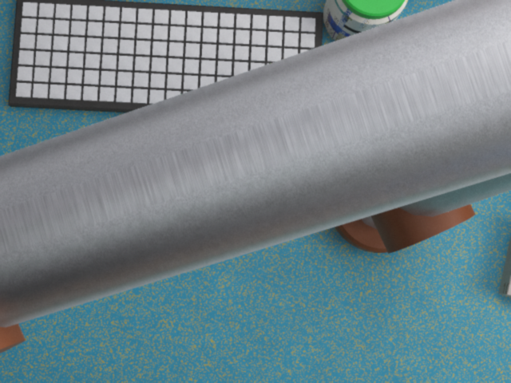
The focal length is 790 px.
1. Say how far the spot at 507,274 is from the keyboard at 142,50. Answer in centimetres. Just the number.
49.1
2. How far is the keyboard at 142,50 from where the picture was taken in centimetres? Just the number.
91.0
3. Say how far the spot at 3,77 is from the spot at 61,190. Answer in centimetres. Just the number.
67.5
4. Is the spot at 61,190 or is the spot at 3,77 the farther one from the camera?
spot at 3,77
5. depth from camera for the spot at 411,116
Answer in centimetres. Just the number.
27.4
6. Is the spot at 0,95 more remote from the camera than the spot at 318,132?
Yes
